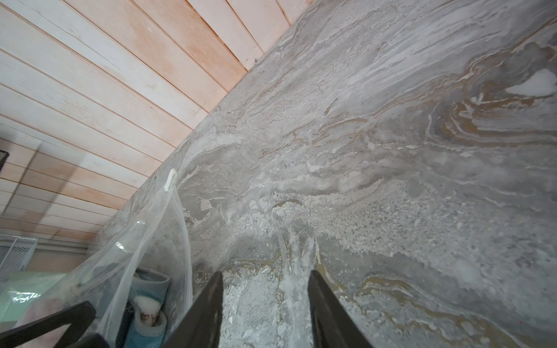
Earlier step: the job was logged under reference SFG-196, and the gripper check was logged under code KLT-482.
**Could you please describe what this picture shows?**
A grey, swirled stone-look surface meets a pale wood-plank wall, with a translucent container or bag holding rolled bluish items at the left and dark gripper fingers at the bottom.

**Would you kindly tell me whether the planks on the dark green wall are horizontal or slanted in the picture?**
The wall is pale wood, not dark green.

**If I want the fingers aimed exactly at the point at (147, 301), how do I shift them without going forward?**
Translate 16.7 cm to the left and 18.3 cm down.

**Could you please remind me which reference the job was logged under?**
The job was logged under reference SFG-196.

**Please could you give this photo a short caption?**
Gripper over a swirled grey surface

